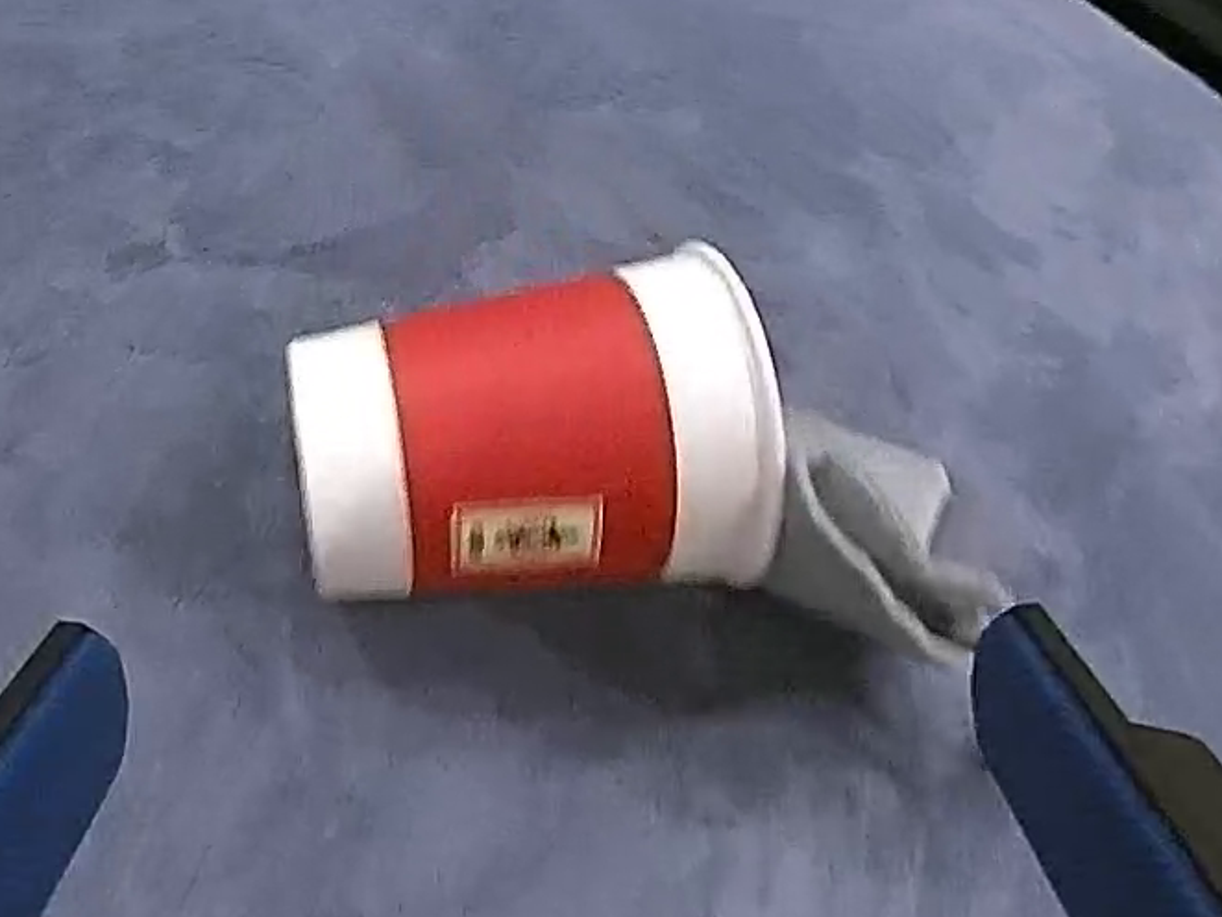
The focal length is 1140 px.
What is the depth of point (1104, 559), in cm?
29.1
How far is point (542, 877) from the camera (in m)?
0.222
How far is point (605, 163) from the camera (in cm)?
30.5
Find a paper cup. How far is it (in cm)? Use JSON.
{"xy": [592, 429], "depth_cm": 20.8}
